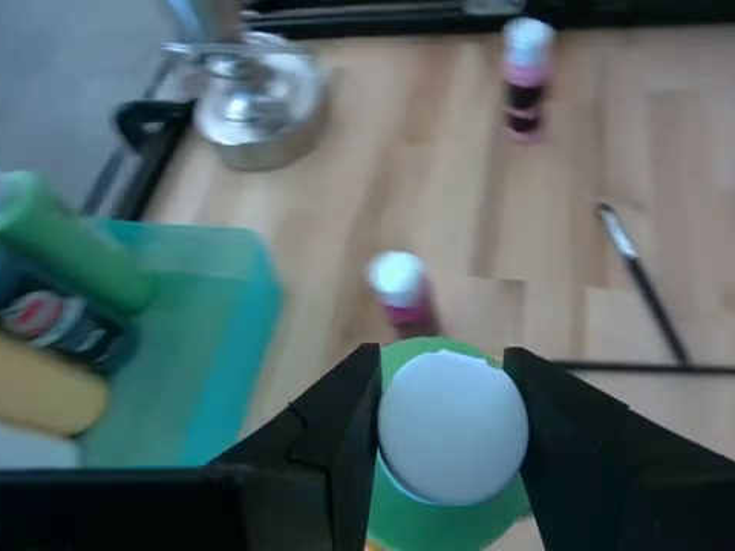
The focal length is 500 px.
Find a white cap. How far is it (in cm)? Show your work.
Pixel: (395, 273)
Edge pixels: (368, 279), (424, 279)
Size in the image = 424 - 368 = 56 px
True size ≈ 3.2 cm
Distance = focal length * true size / size in the image = 500 * 3.2 / 56 = 28.6 cm
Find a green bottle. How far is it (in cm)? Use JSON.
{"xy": [14, 211], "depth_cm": 30.7}
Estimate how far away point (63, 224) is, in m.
0.336
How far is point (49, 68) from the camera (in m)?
2.256
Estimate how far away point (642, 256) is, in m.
0.361
